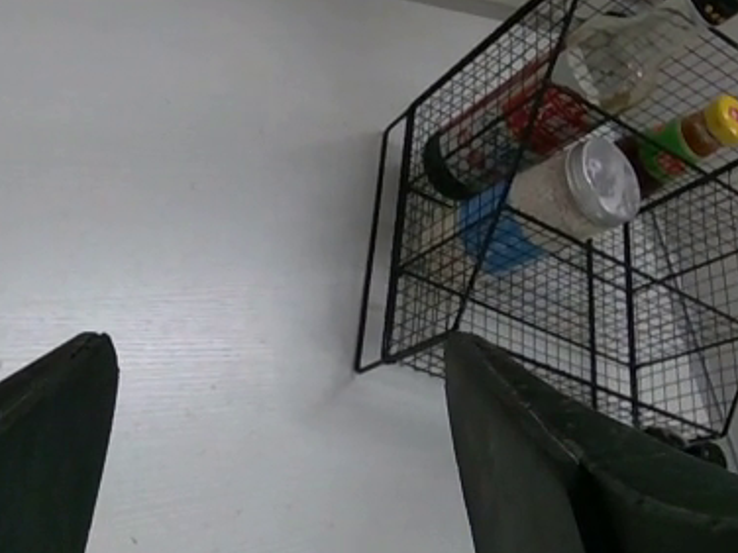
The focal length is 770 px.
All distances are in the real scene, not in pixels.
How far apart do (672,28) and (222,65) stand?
318 mm

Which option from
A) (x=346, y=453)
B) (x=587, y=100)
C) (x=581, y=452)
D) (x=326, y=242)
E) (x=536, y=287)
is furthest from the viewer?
(x=536, y=287)

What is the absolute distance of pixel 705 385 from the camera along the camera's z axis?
31.07 inches

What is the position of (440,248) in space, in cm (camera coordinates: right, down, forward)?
(4.9, -2.0, 54.5)

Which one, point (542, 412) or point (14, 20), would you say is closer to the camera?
point (542, 412)

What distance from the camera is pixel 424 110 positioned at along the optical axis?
64.1 centimetres

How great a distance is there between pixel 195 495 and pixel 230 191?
0.216 metres

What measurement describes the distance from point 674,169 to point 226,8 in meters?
0.362

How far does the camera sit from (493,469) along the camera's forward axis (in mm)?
112

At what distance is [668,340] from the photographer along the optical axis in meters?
0.779

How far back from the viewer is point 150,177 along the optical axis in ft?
1.711

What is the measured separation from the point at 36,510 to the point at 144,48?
0.510 meters

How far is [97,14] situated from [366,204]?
24.9 centimetres

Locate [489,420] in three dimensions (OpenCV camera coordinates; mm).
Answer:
(17, 21, 114)

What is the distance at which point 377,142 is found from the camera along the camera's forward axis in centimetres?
65.3

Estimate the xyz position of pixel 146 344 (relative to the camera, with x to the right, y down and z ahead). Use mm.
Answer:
(-142, 43, 480)

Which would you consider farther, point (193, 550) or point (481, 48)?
point (481, 48)

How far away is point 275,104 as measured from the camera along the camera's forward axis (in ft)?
1.986

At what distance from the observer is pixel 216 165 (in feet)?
1.823

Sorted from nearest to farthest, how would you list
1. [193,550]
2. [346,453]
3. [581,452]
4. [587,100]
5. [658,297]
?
[581,452]
[193,550]
[587,100]
[346,453]
[658,297]

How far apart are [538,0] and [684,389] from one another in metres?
0.430

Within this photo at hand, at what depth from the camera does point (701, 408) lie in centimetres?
77.6

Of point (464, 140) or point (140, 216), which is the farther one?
point (464, 140)
